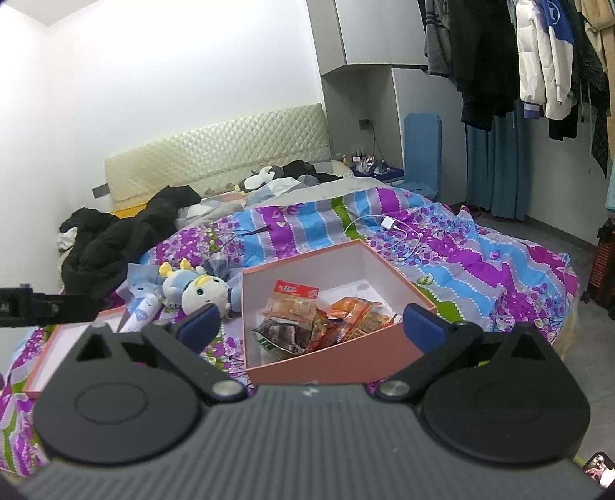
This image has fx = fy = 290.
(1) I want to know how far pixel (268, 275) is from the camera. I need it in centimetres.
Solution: 69.8 cm.
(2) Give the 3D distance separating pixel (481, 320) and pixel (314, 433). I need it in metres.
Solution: 0.596 m.
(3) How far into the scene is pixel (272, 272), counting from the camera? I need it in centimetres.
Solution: 70.0 cm.
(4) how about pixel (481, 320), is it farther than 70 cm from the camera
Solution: No.
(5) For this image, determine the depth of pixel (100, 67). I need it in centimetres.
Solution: 155.3 cm.
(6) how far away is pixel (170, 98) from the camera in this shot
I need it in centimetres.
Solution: 186.4 cm.
